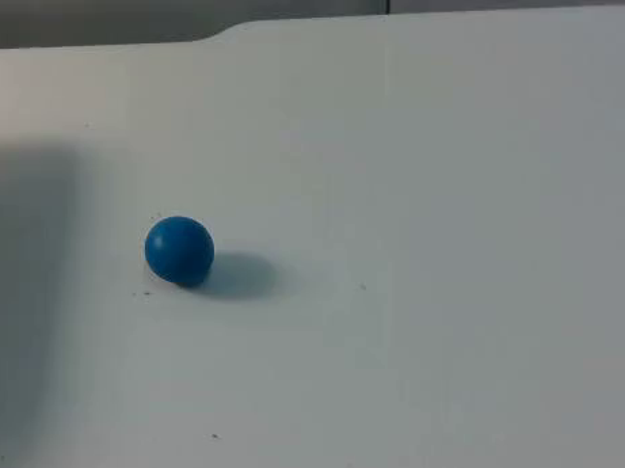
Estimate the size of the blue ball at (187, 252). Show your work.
True size ≈ 4.4 cm
Edges: (147, 236), (212, 263)
Size in pixels = sqrt((212 - 147)^2 + (263 - 236)^2) = 70 px
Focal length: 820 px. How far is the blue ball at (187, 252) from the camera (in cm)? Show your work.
Depth = focal length * true size / size in pixels = 820 * 4.4 / 70 = 51.5 cm
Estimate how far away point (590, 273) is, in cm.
51.4
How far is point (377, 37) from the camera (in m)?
0.714
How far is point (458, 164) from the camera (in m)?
0.594
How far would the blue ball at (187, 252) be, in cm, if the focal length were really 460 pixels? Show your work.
Depth = focal length * true size / size in pixels = 460 * 4.4 / 70 = 28.9 cm
